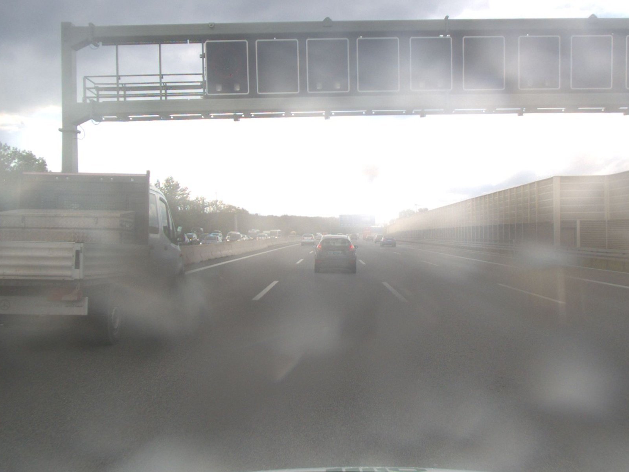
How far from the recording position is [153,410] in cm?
554

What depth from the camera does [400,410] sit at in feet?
17.8

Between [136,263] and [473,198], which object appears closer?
[136,263]

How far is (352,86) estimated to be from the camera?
71.4 feet

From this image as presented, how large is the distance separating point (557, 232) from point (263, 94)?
29.7m

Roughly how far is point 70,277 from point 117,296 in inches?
67.5

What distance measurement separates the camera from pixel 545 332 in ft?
32.8

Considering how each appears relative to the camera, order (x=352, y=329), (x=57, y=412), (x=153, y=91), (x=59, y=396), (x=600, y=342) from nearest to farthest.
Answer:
(x=57, y=412), (x=59, y=396), (x=600, y=342), (x=352, y=329), (x=153, y=91)

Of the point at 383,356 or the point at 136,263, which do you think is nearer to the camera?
the point at 383,356

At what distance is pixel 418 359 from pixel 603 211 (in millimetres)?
41456

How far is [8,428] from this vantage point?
5062 millimetres

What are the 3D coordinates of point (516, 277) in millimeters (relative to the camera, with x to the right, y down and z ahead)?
(7422, 1462, 23006)

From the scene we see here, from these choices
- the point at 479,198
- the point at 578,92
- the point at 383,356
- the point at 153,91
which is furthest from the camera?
the point at 479,198

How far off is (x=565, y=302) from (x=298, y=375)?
9581 mm

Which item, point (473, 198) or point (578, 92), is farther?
point (473, 198)

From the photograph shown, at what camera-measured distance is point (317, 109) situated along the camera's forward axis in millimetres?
22013

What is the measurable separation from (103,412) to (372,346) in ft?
13.4

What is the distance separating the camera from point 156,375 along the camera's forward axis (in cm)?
681

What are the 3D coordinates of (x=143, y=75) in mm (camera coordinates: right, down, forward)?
(-6022, -5393, 22625)

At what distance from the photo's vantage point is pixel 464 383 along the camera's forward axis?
21.3 feet

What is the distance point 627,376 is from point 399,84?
16.2 metres

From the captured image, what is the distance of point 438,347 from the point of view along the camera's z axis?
8.60 metres

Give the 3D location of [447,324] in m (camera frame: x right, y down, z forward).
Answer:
(2.26, 1.44, 10.68)
